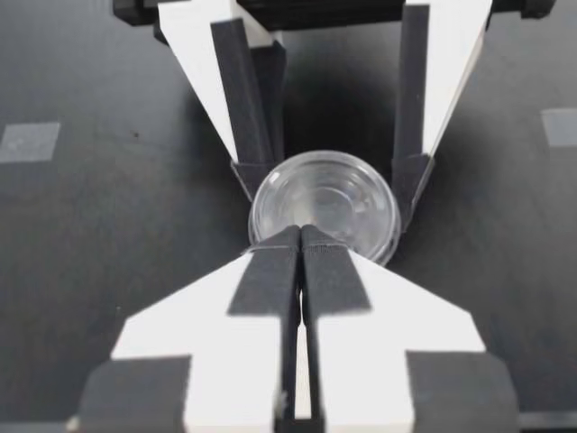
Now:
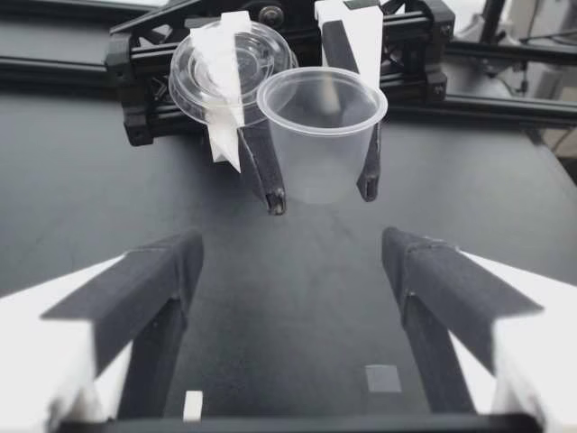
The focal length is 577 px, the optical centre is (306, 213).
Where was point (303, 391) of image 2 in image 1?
[453, 148]
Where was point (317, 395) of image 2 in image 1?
[474, 153]
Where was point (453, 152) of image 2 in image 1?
out of view
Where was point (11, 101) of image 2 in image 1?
out of view
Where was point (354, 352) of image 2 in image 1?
[524, 91]
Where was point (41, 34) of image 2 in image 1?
out of view
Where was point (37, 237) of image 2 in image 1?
out of view
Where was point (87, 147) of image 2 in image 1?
out of view
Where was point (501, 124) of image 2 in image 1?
out of view
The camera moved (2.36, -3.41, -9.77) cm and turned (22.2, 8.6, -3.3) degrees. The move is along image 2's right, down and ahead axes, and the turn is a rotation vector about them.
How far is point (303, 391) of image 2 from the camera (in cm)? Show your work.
Match in image 1: (453, 148)
Lens distortion: small
Corrected for the turn = (453, 148) rotated by (-22.2, -8.6, 3.3) degrees = (363, 381)
Disparity in x = 363 - 303 = 60 px
Pixels from centre = 363 - 306 = 57 px
Depth = (focal length · move right - pixels from centre · move ahead) / disparity = (577 · 2.36 - 57 · (-9.77)) / 60 = (1361.72 - (-556.89)) / 60 = 1918.61 / 60 = 32.0 cm
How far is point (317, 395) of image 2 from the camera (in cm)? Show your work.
Match in image 1: (474, 153)
Lens distortion: small
Corrected for the turn = (474, 153) rotated by (-22.2, -8.6, 3.3) degrees = (384, 387)
Disparity in x = 384 - 317 = 67 px
Pixels from centre = 384 - 306 = 78 px
Depth = (focal length · move right - pixels from centre · move ahead) / disparity = (577 · 2.36 - 78 · (-9.77)) / 67 = (1361.72 - (-762.06)) / 67 = 2123.78 / 67 = 31.7 cm
